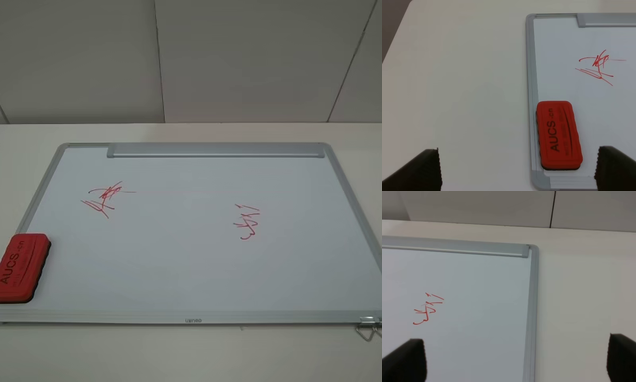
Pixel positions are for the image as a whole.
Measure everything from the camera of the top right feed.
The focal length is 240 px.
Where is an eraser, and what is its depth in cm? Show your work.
Position in the image: (557, 135)
Endpoints: (538, 137), (577, 133)
Span in pixels = √((577 - 538)² + (137 - 133)²) = 39 px
Real span ≈ 5.5 cm
Depth = focal length · real span / span in pixels = 240 · 5.5 / 39 = 33.8 cm
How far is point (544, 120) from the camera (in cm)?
35.1
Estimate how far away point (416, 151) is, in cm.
34.2
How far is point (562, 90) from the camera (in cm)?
40.9
